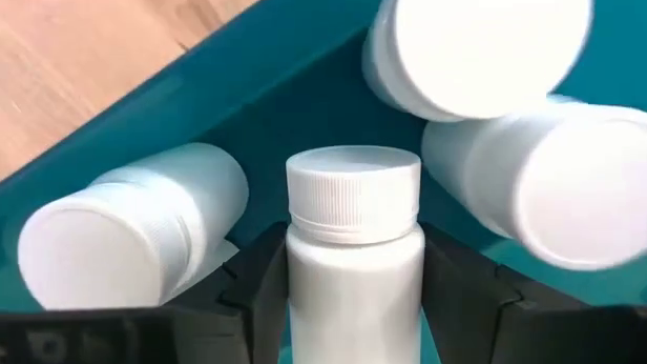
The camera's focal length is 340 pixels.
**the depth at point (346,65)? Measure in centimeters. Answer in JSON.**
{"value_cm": 13.1}

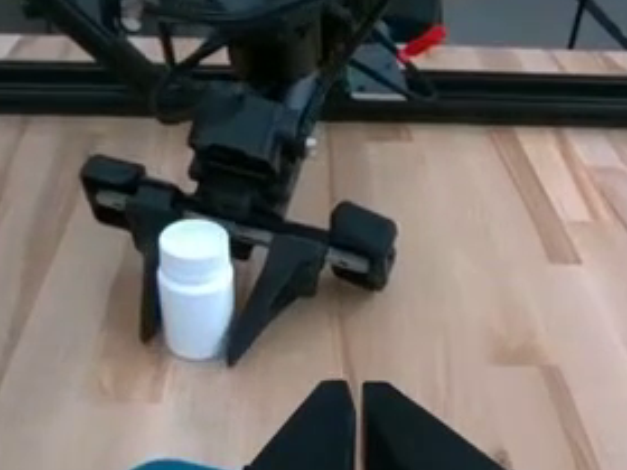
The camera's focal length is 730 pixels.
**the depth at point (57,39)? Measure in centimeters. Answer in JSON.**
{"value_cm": 75.9}

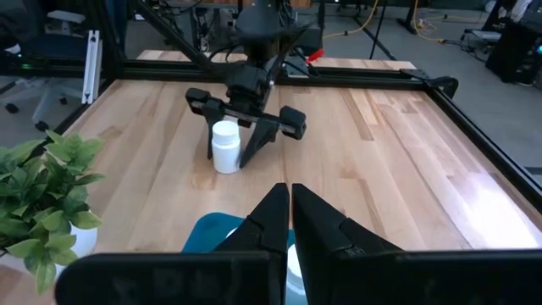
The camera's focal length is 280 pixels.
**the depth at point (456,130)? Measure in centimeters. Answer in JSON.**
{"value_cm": 52.6}

